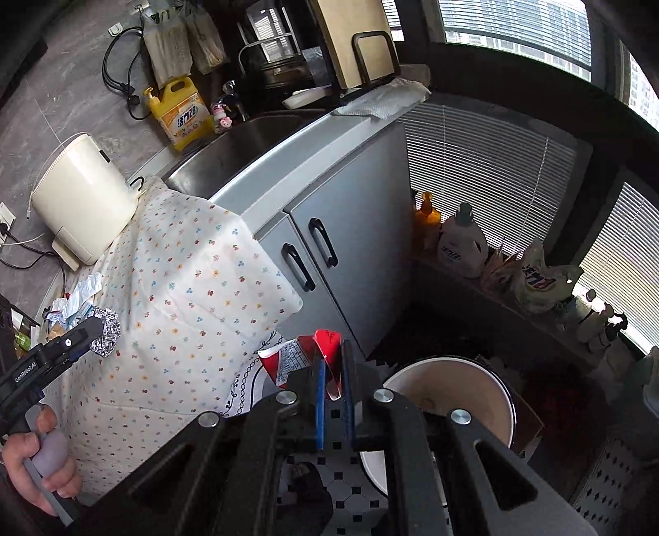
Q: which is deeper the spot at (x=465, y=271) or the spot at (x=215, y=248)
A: the spot at (x=465, y=271)
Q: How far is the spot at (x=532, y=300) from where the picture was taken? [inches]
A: around 21.2 inches
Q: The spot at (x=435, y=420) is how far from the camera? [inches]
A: around 2.7 inches
